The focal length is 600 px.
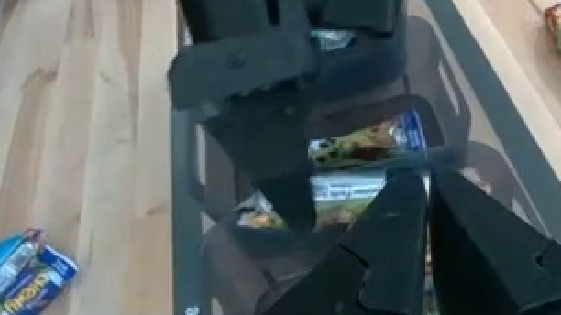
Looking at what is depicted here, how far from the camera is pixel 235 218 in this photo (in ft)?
1.593

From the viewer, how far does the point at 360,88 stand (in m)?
0.522

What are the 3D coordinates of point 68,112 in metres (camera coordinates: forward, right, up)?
(0.624, -0.203, 0.046)

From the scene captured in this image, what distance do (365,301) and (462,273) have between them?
0.024 m

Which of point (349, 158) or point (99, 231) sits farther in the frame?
point (99, 231)

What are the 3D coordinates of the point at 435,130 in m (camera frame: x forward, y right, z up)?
(0.478, 0.127, 0.021)

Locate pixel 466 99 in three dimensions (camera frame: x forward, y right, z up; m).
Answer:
(0.494, 0.159, 0.049)

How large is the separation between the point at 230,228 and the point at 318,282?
0.419 meters

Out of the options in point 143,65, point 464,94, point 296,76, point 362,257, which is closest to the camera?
point 362,257

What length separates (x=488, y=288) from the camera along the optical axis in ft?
0.228

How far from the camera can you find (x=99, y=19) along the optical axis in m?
0.718

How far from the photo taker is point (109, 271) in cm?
49.1

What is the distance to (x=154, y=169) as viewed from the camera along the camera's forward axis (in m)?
0.544

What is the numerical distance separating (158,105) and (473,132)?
0.299m

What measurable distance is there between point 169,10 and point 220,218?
0.307 metres

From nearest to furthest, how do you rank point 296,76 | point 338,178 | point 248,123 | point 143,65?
point 296,76
point 248,123
point 338,178
point 143,65

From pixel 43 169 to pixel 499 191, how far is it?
0.402m

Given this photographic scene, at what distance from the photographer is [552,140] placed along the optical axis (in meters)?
0.446

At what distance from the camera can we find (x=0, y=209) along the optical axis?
1.848ft

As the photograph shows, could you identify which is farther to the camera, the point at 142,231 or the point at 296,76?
the point at 142,231

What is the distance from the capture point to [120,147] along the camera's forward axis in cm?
57.5

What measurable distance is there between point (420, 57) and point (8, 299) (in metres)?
0.371
